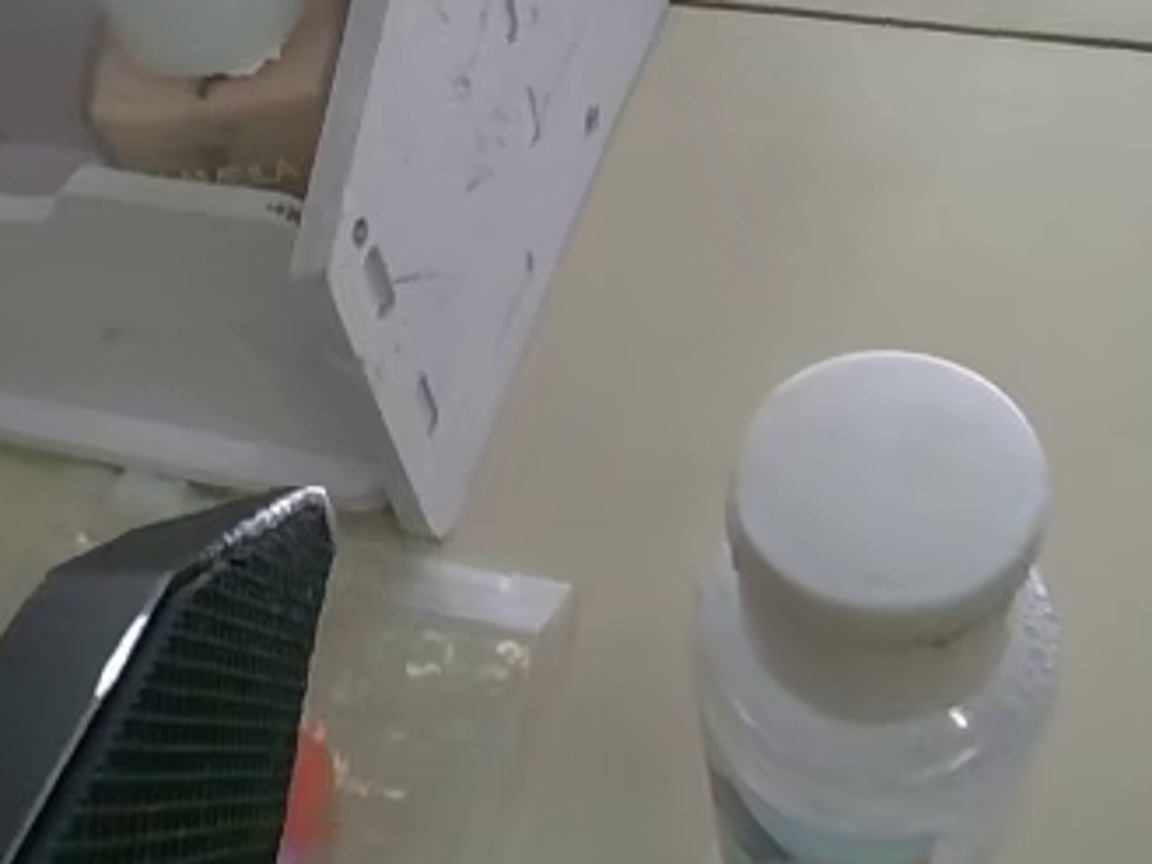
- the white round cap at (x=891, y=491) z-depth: 10.2 cm
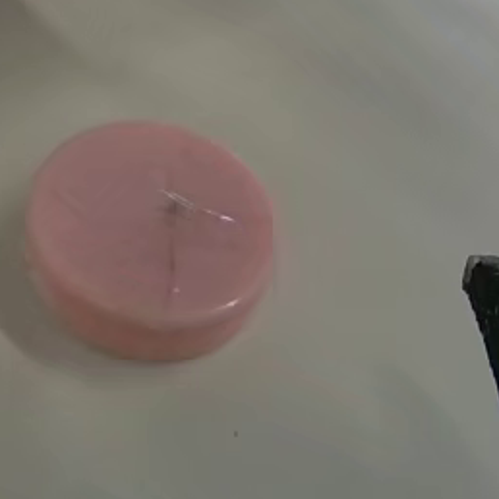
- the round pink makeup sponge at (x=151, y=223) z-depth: 16.2 cm
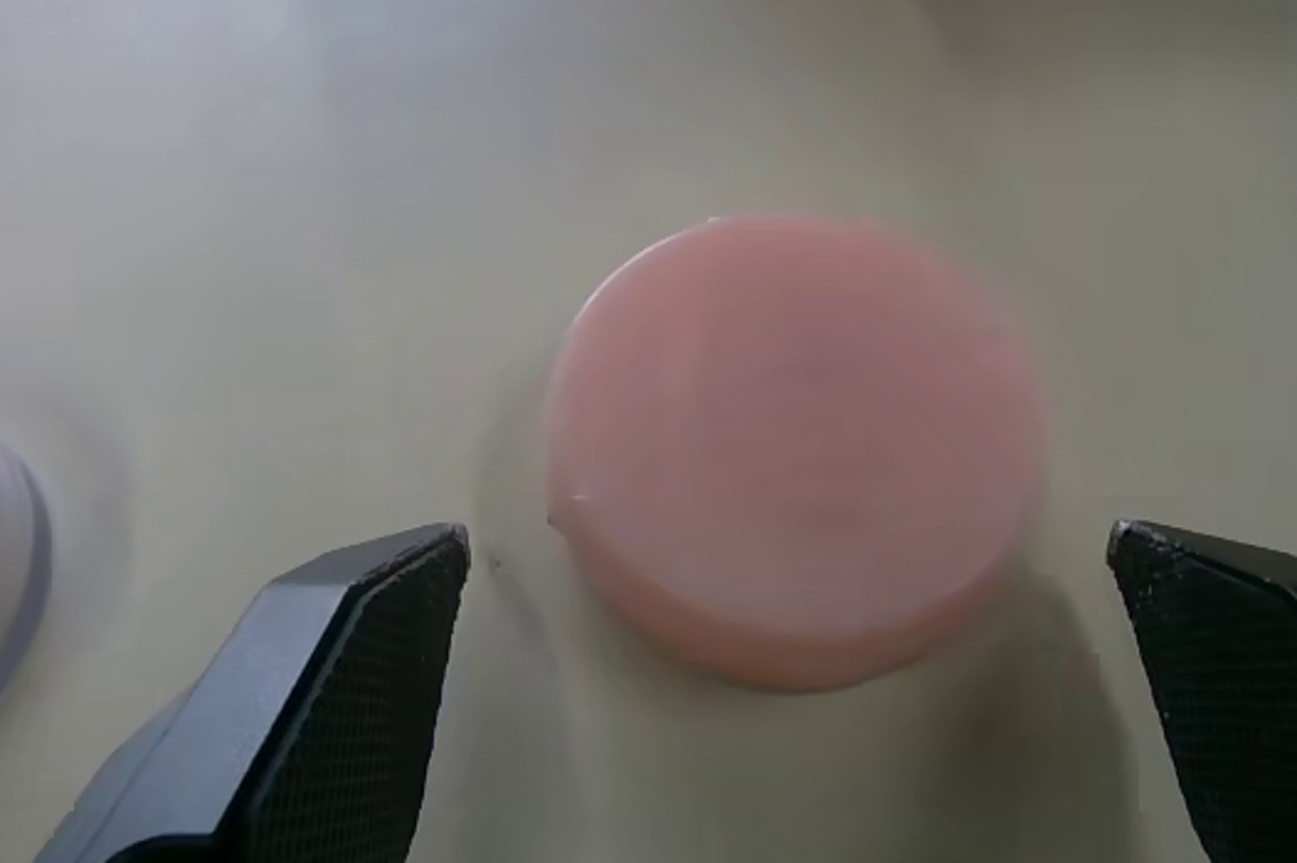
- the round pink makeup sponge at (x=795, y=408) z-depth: 10.2 cm
